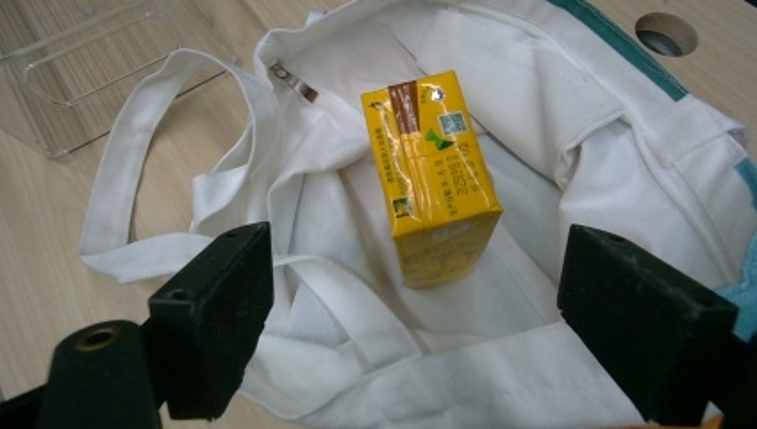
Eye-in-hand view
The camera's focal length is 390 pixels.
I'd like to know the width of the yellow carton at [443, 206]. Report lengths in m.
It's about 0.04 meters across.
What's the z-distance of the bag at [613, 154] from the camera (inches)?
Roughly 8 inches.
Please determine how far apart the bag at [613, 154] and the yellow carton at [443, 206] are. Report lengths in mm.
Around 133 millimeters.
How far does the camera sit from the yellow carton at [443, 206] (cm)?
14 centimeters.
